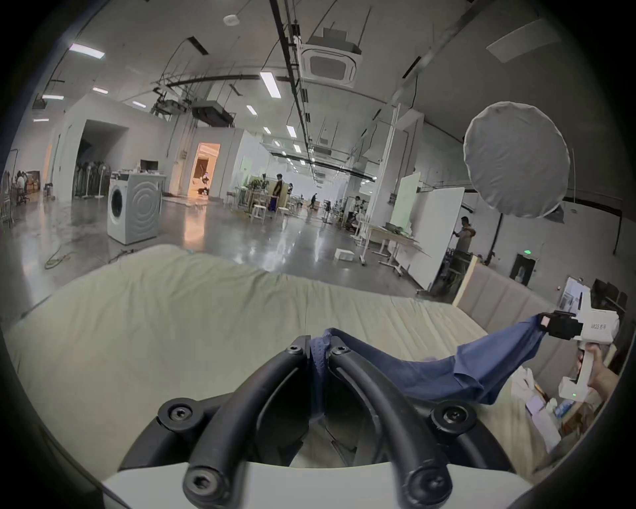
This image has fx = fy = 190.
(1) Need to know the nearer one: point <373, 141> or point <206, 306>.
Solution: point <206, 306>
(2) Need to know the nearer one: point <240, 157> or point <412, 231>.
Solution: point <412, 231>
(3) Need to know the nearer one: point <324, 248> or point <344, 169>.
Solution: point <324, 248>
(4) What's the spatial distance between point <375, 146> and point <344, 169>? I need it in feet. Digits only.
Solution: 5.2
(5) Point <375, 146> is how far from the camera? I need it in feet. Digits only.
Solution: 21.8
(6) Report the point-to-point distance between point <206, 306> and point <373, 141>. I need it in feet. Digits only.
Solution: 26.5
